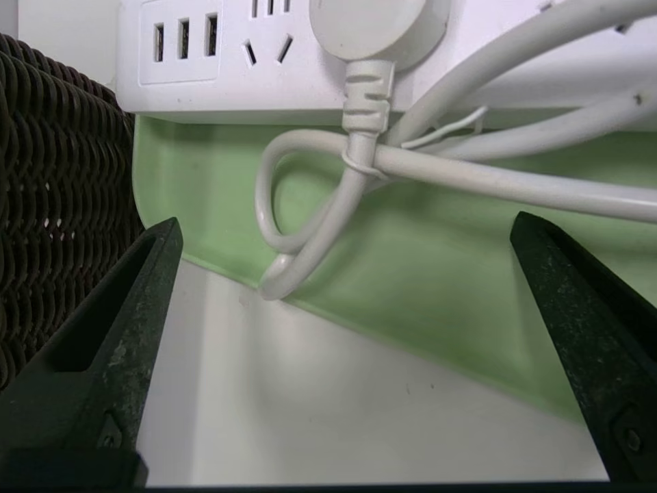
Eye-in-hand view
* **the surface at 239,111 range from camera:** 14 cm
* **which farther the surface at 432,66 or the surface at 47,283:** the surface at 47,283
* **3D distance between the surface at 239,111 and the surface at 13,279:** 10 cm
